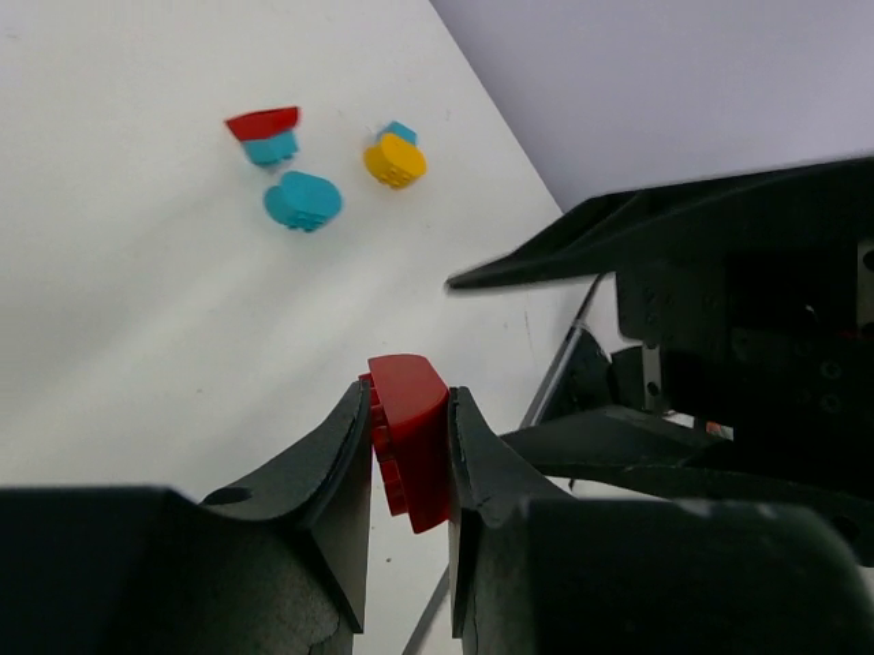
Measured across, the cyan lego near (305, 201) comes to 57 millimeters.
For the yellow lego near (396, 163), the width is 54 millimeters.
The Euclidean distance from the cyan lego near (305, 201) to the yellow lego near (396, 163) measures 133 millimeters.
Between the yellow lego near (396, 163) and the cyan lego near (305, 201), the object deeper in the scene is the yellow lego.
